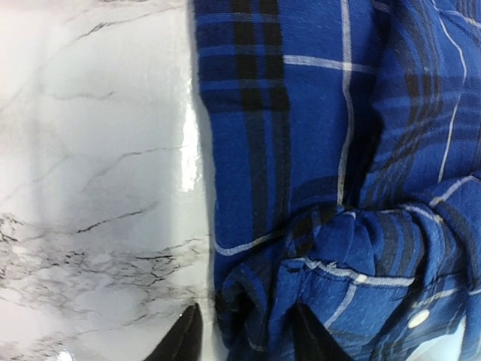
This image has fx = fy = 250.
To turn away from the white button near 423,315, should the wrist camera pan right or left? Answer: left
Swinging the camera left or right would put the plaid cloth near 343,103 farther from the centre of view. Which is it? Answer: left
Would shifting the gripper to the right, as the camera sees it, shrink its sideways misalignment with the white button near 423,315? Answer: yes
